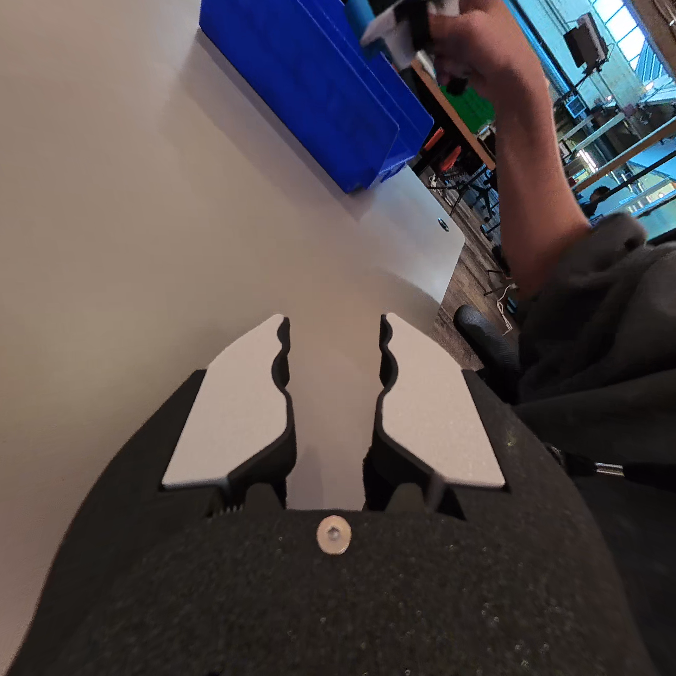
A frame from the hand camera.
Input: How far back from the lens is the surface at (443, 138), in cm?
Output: 229.7 cm.
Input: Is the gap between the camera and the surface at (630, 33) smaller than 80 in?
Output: Nope.
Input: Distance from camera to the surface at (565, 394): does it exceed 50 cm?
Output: Nope.
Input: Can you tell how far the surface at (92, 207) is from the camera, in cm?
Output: 17.9 cm.
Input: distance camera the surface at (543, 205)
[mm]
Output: 337 mm.
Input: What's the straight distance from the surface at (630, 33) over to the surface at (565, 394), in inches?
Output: 301.9 in.
